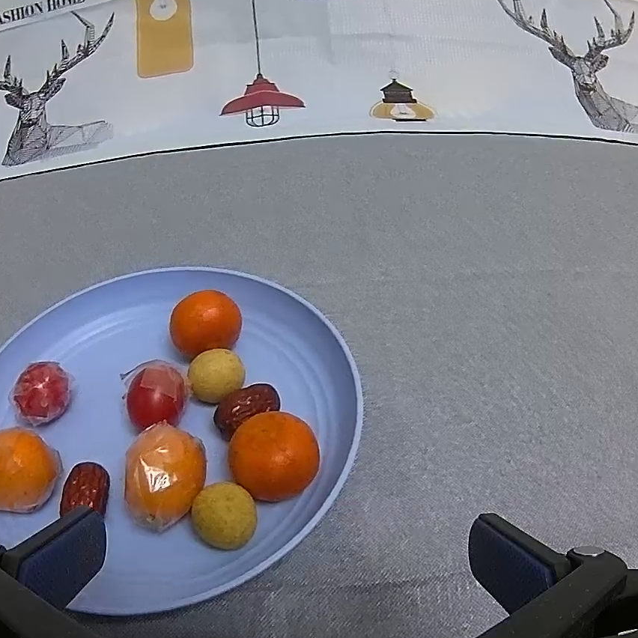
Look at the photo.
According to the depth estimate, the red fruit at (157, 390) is 10.0 inches from the camera.
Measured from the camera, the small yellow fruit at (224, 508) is 8.5 inches away.
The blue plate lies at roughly 12.3 inches from the camera.
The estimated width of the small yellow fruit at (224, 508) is 1.1 inches.
